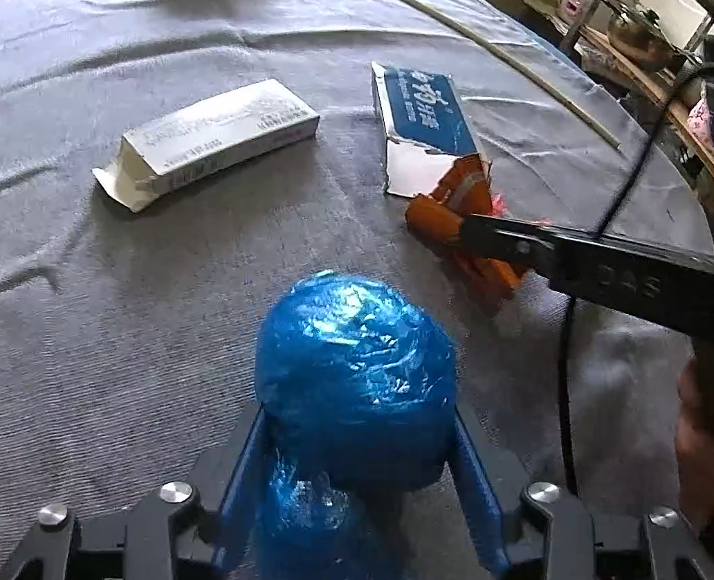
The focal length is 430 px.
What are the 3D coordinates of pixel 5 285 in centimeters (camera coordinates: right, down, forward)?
(-16.1, -0.4, 14.6)

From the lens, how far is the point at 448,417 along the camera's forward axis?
10.5 cm

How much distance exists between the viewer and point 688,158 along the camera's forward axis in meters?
0.86

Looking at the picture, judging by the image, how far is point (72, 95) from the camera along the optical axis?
0.22 m

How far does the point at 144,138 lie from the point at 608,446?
28.3 cm

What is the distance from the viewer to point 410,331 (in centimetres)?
11.1

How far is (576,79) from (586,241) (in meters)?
0.42

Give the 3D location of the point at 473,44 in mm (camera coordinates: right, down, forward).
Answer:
(125, -265, 392)

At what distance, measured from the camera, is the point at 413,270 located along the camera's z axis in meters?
0.21

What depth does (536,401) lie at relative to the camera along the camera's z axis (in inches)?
7.29

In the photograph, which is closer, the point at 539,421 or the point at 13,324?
the point at 13,324

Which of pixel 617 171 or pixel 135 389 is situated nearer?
pixel 135 389

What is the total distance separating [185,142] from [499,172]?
0.649 feet

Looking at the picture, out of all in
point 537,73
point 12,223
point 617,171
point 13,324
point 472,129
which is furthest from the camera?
point 537,73

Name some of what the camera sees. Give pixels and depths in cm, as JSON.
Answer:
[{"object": "tablecloth", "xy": [10, 313], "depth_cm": 14.2}, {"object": "crinkled bag", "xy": [355, 368], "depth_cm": 10.3}]

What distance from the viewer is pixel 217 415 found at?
0.486 feet

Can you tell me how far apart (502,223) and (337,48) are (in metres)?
0.23

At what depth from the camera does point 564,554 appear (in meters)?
0.06
